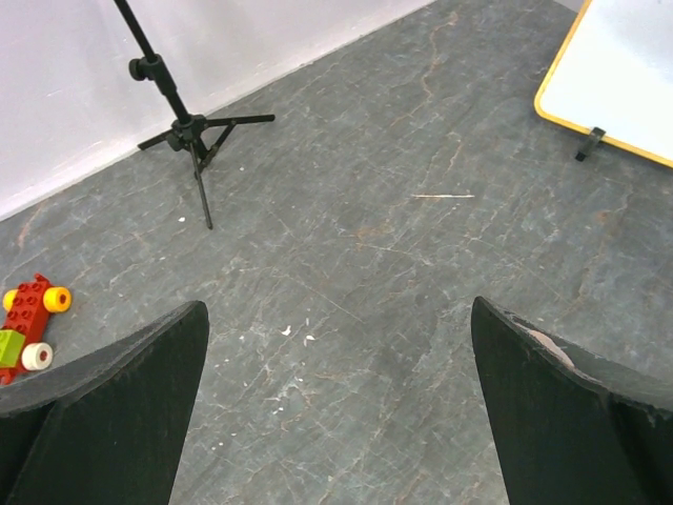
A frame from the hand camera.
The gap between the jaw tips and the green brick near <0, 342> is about 438 millimetres.
